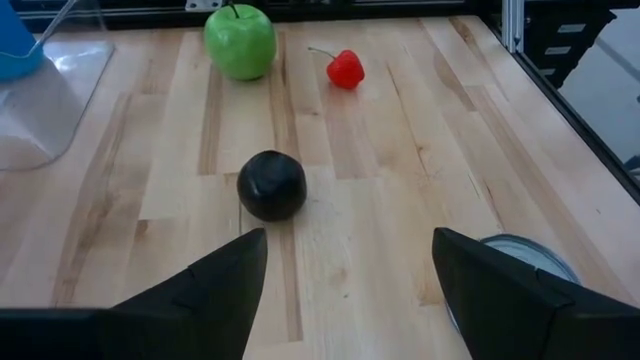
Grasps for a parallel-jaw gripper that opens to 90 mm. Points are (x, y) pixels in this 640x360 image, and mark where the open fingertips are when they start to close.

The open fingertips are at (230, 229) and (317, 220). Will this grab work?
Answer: No

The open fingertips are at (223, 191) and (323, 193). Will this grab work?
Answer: Yes

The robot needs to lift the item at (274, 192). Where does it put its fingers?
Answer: [[226, 200], [318, 185]]

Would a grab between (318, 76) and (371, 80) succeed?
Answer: Yes

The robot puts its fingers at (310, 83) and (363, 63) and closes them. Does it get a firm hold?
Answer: Yes

